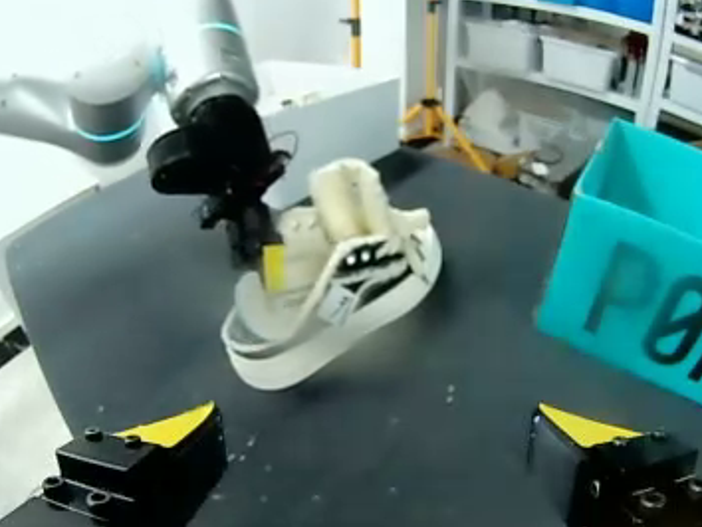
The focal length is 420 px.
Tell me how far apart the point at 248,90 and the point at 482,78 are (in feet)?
7.815

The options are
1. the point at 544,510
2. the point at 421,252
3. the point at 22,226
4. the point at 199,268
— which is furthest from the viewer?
the point at 22,226

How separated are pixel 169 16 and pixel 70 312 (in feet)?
1.207

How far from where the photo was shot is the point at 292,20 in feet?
5.691

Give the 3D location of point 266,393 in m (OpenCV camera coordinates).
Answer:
(-0.074, 0.112, 0.348)

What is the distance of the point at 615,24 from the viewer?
4.983 feet

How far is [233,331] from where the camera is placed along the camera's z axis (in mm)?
336

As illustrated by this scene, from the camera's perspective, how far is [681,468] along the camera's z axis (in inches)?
2.32

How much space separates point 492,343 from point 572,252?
4.56 inches

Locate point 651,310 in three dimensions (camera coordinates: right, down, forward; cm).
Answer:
(25.3, 3.9, 28.8)

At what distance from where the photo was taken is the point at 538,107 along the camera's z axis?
2202mm

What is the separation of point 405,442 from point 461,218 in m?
0.343

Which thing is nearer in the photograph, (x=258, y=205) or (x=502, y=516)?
(x=502, y=516)

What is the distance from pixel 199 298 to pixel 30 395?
131.7cm

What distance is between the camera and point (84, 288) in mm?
478

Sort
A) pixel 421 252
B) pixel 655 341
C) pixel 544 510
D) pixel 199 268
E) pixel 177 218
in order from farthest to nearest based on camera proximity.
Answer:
1. pixel 177 218
2. pixel 199 268
3. pixel 421 252
4. pixel 655 341
5. pixel 544 510

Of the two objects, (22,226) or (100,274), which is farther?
(22,226)

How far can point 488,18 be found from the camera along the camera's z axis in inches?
83.10

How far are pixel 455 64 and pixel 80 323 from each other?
8.009 ft

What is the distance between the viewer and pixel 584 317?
0.343 meters

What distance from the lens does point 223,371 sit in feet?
1.208

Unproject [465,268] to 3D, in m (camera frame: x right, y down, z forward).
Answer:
(0.131, 0.005, 0.471)

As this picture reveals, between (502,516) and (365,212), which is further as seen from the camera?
(365,212)
